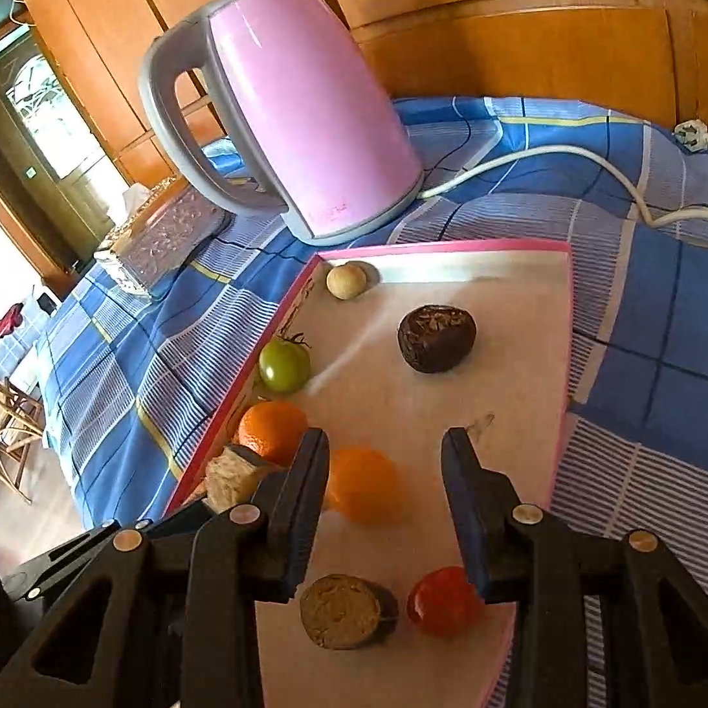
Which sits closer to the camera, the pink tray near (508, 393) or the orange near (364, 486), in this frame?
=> The orange
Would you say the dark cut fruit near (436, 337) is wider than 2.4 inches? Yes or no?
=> No
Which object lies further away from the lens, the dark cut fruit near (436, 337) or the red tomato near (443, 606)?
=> The dark cut fruit
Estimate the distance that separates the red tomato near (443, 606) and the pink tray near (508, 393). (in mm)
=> ~111 millimeters
